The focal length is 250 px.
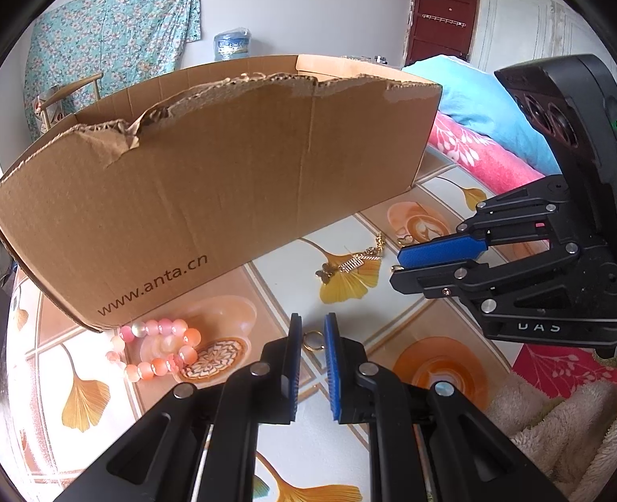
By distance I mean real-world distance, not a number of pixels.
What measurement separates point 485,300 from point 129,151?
15.5cm

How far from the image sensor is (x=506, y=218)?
4.43 inches

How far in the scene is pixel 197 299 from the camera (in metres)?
0.135

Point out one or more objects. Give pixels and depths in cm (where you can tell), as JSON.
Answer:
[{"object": "brown corrugated box", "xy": [237, 171], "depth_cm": 10.7}, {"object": "small gold ring", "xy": [314, 340]}, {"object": "glass-topped counter", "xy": [389, 314]}]

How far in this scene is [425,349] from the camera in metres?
0.121

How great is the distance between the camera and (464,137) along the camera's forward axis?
0.331 metres

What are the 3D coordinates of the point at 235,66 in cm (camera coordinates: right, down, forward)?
(-8.8, -22.7, 22.8)

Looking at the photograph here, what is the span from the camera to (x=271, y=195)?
131mm

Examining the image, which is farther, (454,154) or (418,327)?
(454,154)

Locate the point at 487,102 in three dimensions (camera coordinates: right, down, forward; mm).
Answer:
(342, -294, 313)

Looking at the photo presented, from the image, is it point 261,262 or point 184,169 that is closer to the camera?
point 184,169

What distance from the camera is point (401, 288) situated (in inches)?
5.66

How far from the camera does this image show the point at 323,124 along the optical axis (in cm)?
11.7

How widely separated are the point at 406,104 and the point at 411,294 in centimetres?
13.0

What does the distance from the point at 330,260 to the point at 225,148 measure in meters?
0.098

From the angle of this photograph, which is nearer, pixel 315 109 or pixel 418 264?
pixel 315 109

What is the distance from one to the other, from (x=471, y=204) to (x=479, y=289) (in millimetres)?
180

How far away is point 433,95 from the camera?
0.489ft
